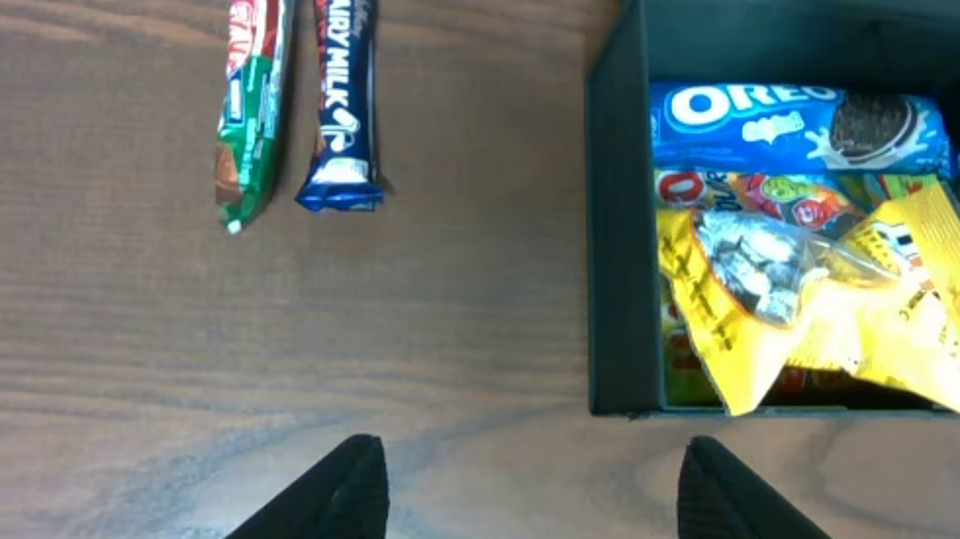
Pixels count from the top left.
[request] If a person described the red-green bar at pixel [245, 83] as being to the left of the blue Oreo pack at pixel [800, 124] here, did they get it right?
[reply] yes
[request] Drag the blue Oreo pack at pixel [800, 124] horizontally toward the nearest side edge of the frame. Which of its sides is at the front, right or left?
[reply] right
[request] If a level laser beam moves upward across the image from its bottom, which of the yellow packet at pixel [915, 312] or the blue Oreo pack at pixel [800, 124] does it cross first?
[reply] the yellow packet
[request] Suppose the image were accidentally flipped top-to-bottom. On which side of centre would the red-green bar at pixel [245, 83] then be, left or right?
[reply] left
